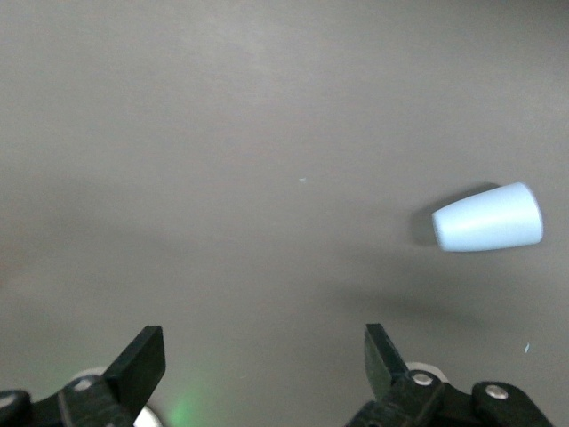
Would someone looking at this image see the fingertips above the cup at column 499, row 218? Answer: no
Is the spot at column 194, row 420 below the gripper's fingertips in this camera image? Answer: yes
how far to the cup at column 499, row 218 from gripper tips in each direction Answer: right 25.6 centimeters, up 4.0 centimeters and forward 23.8 centimeters
